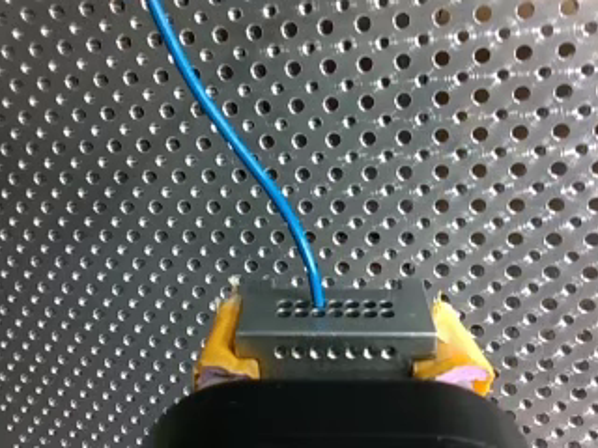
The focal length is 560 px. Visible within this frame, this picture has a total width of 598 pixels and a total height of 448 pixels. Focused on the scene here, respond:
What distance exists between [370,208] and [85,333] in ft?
0.767

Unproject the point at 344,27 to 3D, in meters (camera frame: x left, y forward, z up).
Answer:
(-0.024, 0.299, 0.104)

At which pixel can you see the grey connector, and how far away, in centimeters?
[337, 318], 12.7 centimeters

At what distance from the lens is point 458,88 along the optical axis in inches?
11.55

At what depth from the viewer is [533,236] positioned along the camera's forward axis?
30.8cm

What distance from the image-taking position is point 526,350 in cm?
33.2

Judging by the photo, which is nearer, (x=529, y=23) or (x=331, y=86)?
(x=529, y=23)

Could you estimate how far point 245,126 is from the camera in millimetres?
334

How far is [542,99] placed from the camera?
28.4cm

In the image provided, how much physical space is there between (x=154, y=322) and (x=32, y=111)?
0.158 meters

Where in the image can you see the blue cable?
(249, 157)

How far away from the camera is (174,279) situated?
14.99 inches

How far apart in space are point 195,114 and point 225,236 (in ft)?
0.252

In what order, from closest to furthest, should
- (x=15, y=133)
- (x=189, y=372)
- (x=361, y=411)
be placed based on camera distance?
(x=361, y=411) < (x=15, y=133) < (x=189, y=372)

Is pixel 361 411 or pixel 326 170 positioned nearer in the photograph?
pixel 361 411

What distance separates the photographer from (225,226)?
0.357m

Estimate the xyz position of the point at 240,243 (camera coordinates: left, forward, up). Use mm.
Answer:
(37, 359, -13)

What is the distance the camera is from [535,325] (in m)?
0.324

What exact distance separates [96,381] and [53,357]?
0.037 m
